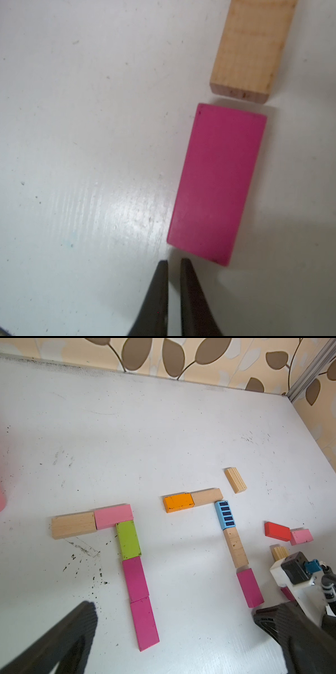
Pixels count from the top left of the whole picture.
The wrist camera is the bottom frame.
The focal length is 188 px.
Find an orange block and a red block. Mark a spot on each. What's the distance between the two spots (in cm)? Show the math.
Orange block: at (178, 502), depth ≈ 37.3 cm
Red block: at (277, 531), depth ≈ 42.7 cm
Offset across the image ≈ 23.0 cm
Depth offset = 42.7 − 37.3 = 5.4 cm
Total distance = √(offset across the image² + depth offset²) = √(23.0² + 5.4²) = 23.6 cm
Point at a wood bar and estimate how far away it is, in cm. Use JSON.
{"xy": [207, 496], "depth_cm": 40.4}
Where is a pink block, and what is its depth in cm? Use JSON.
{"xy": [301, 537], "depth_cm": 44.3}
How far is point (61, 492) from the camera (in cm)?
32.2
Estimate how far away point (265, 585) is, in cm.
37.4
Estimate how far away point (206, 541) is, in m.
0.371
